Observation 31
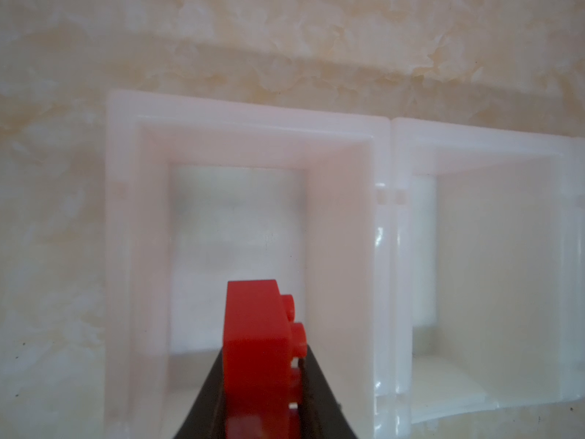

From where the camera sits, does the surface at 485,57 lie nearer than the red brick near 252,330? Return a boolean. false
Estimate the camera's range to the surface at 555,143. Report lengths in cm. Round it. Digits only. 16
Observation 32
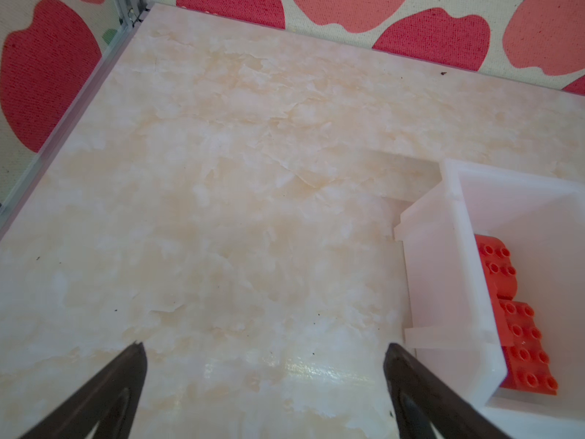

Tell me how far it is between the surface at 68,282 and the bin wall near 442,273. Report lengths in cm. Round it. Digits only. 30
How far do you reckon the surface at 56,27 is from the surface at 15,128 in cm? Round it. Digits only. 13
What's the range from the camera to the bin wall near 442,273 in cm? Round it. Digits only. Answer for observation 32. 20
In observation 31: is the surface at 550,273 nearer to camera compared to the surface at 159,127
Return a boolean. false
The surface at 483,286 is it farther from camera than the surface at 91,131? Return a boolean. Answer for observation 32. false
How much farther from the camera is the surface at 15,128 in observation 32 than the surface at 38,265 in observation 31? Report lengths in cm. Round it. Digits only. 10
